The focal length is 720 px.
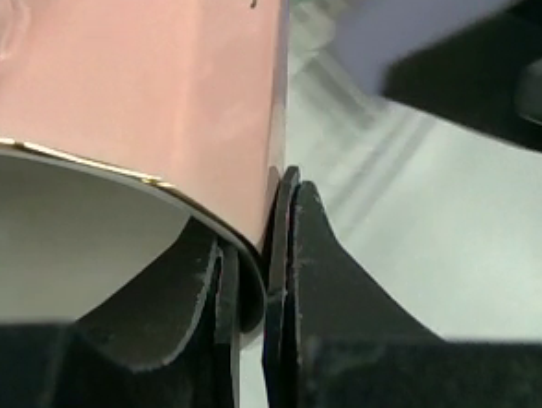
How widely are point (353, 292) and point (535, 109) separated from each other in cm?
11.9

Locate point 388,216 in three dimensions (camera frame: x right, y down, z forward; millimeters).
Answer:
(91, 9, 564)

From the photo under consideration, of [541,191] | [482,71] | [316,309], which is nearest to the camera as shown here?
[316,309]

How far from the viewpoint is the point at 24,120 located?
9.5cm

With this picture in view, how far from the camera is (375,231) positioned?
21.77 inches

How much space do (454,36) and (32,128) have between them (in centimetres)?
21.8

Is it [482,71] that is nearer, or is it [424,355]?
[424,355]

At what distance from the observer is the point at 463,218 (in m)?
0.602

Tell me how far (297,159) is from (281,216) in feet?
1.369

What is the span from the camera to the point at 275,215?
12.5 centimetres

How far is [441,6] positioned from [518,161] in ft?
0.841

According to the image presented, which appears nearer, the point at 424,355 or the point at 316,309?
the point at 424,355

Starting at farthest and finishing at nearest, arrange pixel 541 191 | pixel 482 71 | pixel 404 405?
pixel 541 191 > pixel 482 71 > pixel 404 405

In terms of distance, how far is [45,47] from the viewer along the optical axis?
4.02 inches

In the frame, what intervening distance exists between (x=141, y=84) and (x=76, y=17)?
0.014 meters

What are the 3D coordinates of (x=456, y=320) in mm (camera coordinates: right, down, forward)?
(142, 88, 560)

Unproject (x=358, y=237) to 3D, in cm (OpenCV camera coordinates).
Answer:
(6.6, 2.4, 54.2)

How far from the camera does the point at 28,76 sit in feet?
0.324

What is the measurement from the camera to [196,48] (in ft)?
0.377

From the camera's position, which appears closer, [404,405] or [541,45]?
[404,405]

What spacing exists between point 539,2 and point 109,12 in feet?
0.752

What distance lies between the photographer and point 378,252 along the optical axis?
0.548 metres

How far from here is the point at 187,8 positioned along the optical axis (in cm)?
11.8
